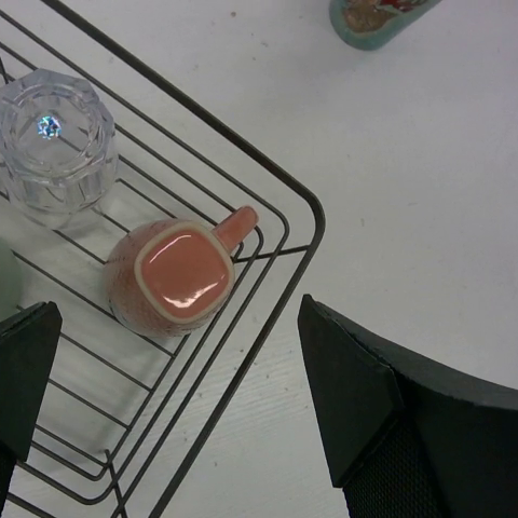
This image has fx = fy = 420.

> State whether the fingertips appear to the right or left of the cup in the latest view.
Right
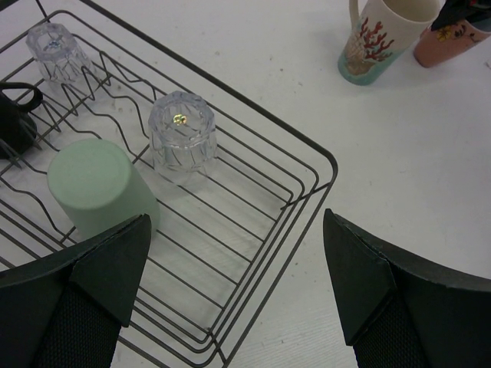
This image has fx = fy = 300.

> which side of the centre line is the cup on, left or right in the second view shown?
Left
